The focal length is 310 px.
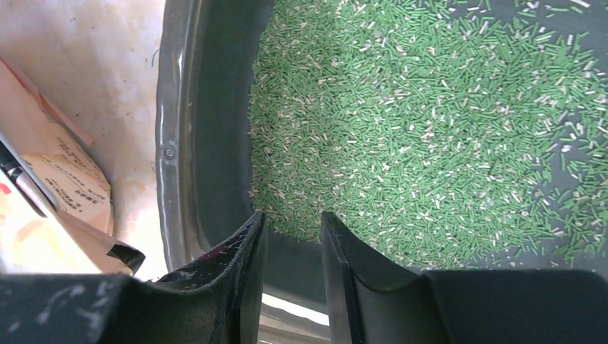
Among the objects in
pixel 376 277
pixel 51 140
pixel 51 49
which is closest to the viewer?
pixel 376 277

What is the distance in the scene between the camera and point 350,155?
9.57 inches

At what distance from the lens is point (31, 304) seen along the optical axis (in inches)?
1.23

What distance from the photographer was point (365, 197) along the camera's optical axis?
0.248 metres

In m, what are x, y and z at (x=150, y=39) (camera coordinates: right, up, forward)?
(-0.131, 0.115, 0.264)

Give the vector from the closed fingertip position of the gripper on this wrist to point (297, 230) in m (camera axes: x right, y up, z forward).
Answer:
(-0.002, -0.028, 0.120)

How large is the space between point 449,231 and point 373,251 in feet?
0.572

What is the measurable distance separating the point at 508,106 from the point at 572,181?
0.228ft

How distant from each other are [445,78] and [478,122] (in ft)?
0.127

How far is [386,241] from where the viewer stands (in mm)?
254

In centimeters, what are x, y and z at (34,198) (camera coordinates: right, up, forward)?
(-14.8, -1.4, 16.8)

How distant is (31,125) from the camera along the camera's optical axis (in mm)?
250

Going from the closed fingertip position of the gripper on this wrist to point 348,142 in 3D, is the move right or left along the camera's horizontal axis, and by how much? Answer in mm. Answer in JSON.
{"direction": "right", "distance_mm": 38}

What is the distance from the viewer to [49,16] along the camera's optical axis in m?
0.280

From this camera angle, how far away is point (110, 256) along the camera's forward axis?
19.3 cm

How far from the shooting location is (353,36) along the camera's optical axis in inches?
8.70

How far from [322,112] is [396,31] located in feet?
0.248

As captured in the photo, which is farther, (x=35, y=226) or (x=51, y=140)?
(x=51, y=140)

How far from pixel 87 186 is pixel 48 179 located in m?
0.030

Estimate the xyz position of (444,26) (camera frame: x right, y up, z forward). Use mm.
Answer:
(95, 100, 208)

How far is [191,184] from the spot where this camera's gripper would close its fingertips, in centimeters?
6.0

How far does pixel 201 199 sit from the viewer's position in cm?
18.0

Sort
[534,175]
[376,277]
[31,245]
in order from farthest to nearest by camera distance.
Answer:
1. [534,175]
2. [31,245]
3. [376,277]

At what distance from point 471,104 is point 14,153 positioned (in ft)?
0.930

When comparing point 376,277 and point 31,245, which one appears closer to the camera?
point 376,277

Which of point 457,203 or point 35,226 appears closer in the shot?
point 35,226

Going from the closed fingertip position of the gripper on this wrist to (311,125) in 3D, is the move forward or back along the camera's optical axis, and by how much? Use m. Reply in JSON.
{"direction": "forward", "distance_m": 0.094}
